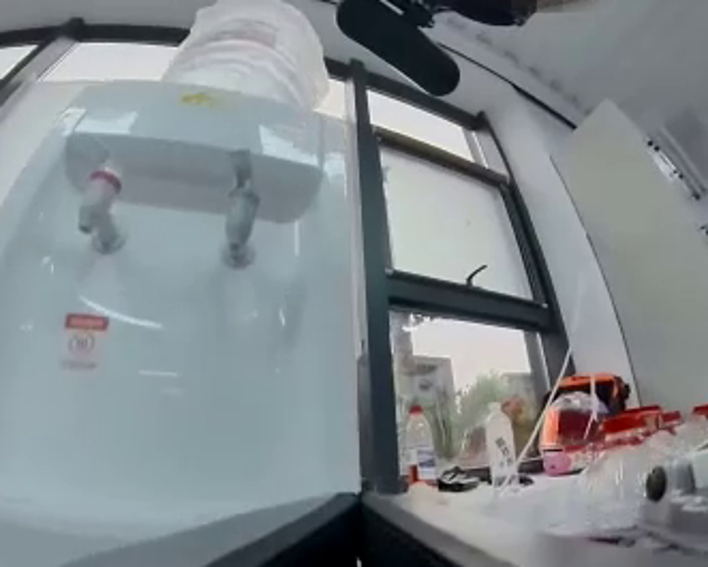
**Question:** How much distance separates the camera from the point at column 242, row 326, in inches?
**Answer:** The depth is 9.2 inches.

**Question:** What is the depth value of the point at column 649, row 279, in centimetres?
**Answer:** Roughly 97.4 centimetres from the viewpoint.

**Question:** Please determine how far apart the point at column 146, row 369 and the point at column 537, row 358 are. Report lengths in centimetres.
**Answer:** About 151.5 centimetres apart.

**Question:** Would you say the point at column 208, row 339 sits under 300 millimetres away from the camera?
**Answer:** Yep

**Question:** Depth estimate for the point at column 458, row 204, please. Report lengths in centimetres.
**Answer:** Its depth is about 148.9 centimetres.

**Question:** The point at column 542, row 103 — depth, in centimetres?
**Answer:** Roughly 206.6 centimetres.

